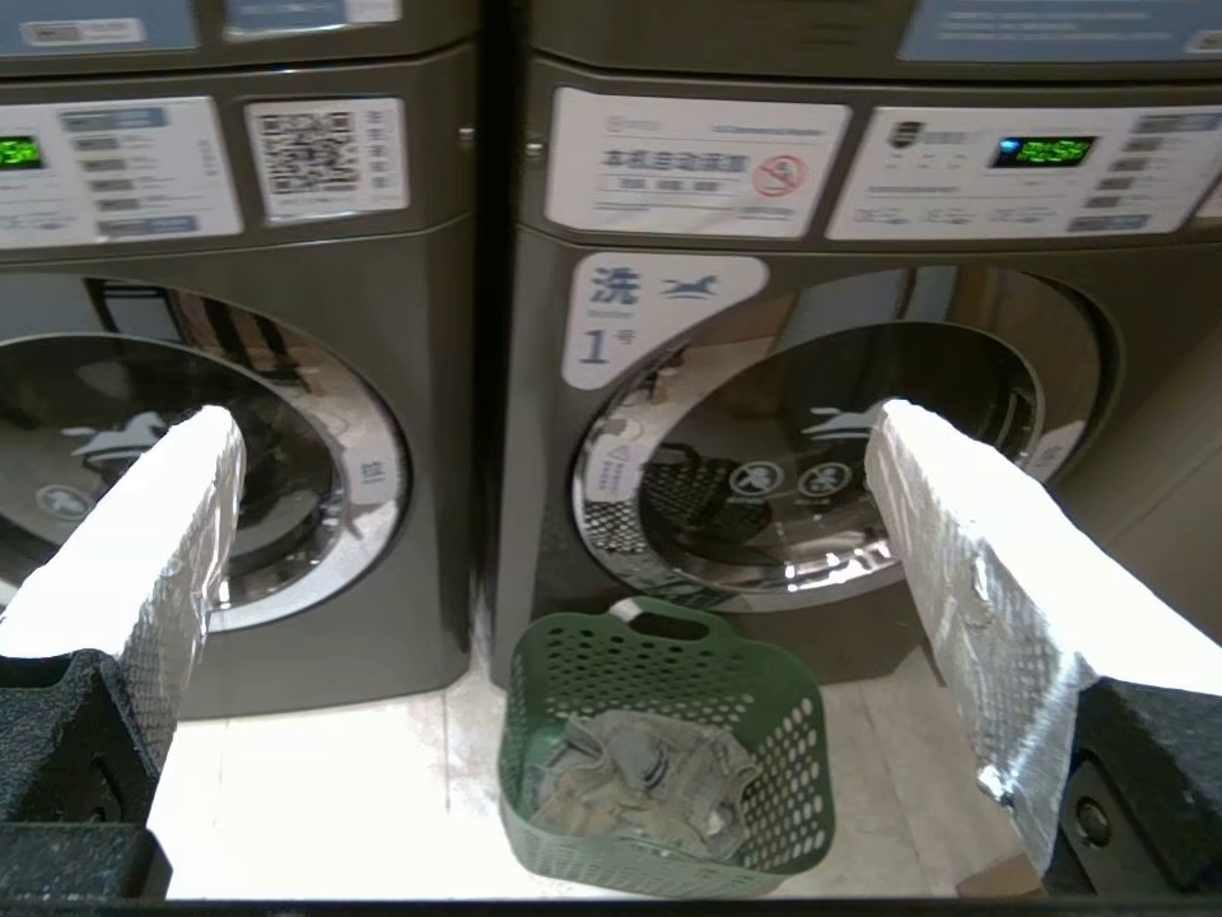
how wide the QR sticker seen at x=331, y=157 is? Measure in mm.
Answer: 102 mm
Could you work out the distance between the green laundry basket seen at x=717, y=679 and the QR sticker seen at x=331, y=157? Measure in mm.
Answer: 848 mm
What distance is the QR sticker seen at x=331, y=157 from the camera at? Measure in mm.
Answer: 578 mm
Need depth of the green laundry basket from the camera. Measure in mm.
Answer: 1115 mm
